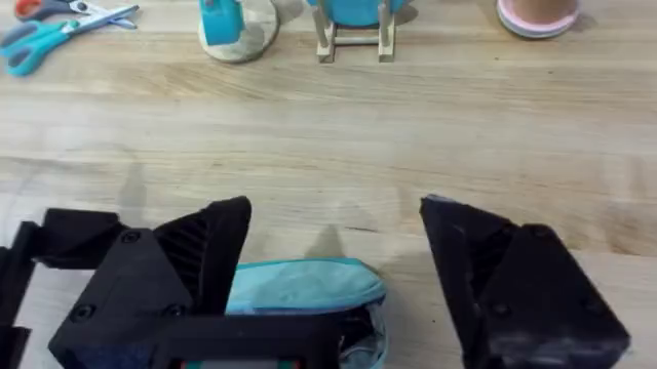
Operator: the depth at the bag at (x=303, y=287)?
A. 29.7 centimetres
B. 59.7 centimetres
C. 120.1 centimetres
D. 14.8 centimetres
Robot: A
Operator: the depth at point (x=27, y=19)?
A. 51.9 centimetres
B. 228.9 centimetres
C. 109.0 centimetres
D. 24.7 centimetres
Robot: A
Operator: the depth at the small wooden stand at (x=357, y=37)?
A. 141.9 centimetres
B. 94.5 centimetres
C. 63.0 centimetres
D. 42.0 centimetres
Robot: D
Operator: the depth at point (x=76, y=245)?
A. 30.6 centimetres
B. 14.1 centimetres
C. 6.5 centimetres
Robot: A
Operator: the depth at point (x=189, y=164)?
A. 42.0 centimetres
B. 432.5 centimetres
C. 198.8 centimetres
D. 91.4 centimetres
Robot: A
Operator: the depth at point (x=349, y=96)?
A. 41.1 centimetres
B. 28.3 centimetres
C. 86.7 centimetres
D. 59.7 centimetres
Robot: A
